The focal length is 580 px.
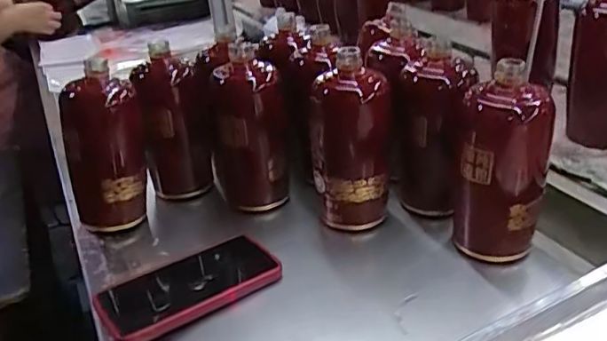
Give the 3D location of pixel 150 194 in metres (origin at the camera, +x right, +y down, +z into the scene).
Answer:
(-0.190, 0.030, 0.718)

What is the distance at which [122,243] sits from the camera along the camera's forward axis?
2.190 ft

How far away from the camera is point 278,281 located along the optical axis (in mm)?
565

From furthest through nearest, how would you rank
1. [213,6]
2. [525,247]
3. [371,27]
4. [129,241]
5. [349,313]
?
[213,6], [371,27], [129,241], [525,247], [349,313]

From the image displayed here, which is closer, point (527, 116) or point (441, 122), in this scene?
point (527, 116)

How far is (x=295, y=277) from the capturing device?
0.570 m

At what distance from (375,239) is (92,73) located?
1.163ft

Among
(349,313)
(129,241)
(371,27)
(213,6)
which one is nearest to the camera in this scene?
(349,313)

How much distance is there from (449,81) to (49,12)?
117.6cm

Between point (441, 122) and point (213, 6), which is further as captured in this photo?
point (213, 6)

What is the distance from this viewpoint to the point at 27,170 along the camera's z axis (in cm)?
131.7

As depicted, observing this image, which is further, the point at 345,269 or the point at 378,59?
the point at 378,59

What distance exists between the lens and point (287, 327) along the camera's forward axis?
0.507m

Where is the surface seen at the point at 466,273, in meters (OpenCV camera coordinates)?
(0.159, 0.101, 0.567)

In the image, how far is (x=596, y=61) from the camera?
667 mm

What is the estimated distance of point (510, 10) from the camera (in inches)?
30.44

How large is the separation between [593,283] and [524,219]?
0.267ft

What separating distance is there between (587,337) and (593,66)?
0.353m

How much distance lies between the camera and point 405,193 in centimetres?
69.0

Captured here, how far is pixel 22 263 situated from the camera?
91.0 centimetres

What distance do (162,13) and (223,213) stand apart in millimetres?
1041

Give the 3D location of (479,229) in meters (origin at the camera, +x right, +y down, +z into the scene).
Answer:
(0.176, 0.059, 0.581)

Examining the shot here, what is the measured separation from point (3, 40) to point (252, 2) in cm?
87.5
